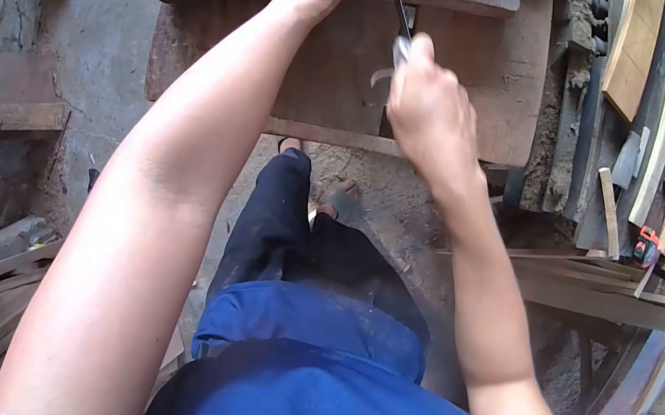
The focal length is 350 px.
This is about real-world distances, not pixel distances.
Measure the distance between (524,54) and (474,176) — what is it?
0.712ft

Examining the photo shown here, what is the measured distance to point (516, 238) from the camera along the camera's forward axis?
1313 mm

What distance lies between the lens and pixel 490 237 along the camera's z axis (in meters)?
0.26

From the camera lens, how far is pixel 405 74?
0.27 metres

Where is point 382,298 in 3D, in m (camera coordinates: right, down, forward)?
(0.064, 0.118, 0.432)

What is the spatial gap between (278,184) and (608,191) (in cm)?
61.4

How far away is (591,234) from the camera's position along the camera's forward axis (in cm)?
45.8

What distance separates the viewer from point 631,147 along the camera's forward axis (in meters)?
0.40

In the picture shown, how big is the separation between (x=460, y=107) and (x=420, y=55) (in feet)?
0.18

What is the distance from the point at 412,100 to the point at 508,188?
40.5 cm

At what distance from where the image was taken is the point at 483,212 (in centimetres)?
25.7

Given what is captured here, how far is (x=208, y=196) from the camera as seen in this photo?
0.18 meters

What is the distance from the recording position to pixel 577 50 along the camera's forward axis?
0.42 meters

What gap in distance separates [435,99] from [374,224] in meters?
1.01

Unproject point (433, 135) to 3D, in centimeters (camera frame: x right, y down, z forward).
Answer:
(7.7, -5.5, 25.4)

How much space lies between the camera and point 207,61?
0.20 m

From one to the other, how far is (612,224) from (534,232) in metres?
0.93

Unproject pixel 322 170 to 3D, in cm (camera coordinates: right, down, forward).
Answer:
(-3.6, -13.0, 120.3)
